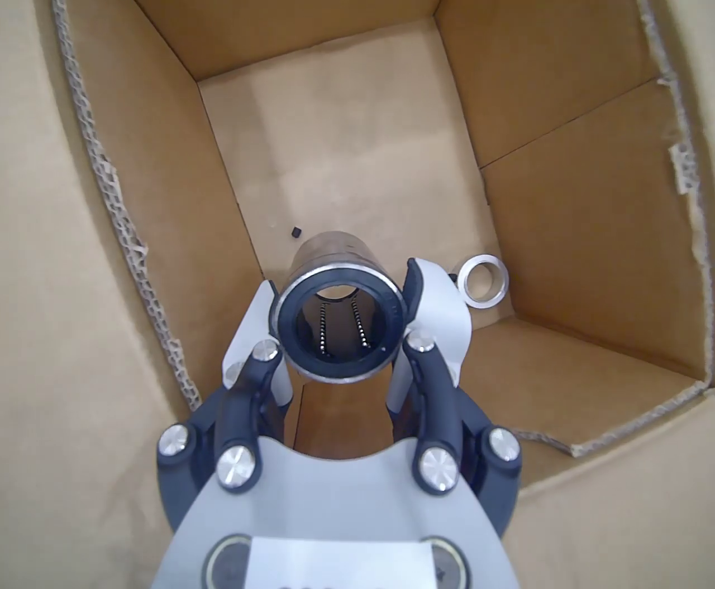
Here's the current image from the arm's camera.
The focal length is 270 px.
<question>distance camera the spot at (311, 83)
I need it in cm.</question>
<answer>About 22.0 centimeters from the camera.</answer>
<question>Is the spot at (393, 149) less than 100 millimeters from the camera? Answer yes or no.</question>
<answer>No.</answer>
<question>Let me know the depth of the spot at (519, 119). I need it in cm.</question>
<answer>The spot at (519, 119) sits about 17.7 centimeters away.</answer>
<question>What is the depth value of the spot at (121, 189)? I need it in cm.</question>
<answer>The depth is 8.9 centimeters.</answer>
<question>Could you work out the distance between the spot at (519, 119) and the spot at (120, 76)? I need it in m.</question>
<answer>0.233 meters</answer>
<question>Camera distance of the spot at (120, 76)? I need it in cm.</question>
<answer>Somewhere near 10.6 centimeters.</answer>
